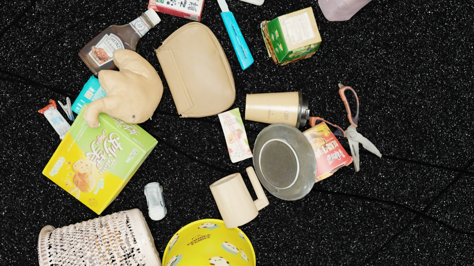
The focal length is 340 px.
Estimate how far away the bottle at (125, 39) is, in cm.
77.6
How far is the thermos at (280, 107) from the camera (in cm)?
79.2
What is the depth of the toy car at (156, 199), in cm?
80.4
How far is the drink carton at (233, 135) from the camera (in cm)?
80.5
